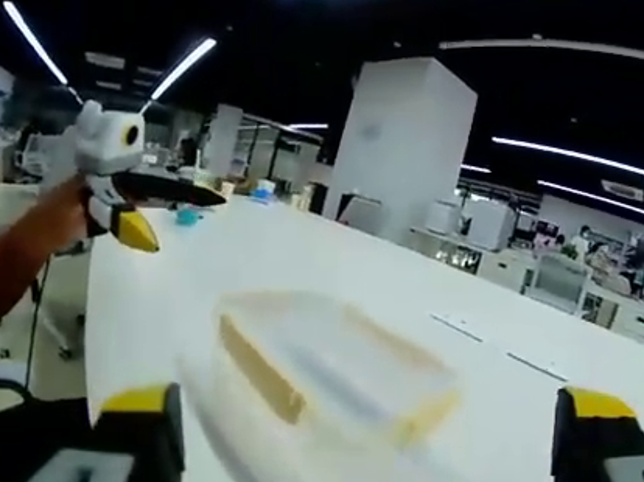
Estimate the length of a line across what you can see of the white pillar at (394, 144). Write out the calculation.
True size ~ 141.3 cm
Endpoints: (345, 131), (459, 162)
Size in the image = sqrt((459 - 345)**2 + (162 - 131)**2) = 118 px
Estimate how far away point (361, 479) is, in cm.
20.0
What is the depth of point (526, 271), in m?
2.285
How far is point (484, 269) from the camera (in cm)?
249.9
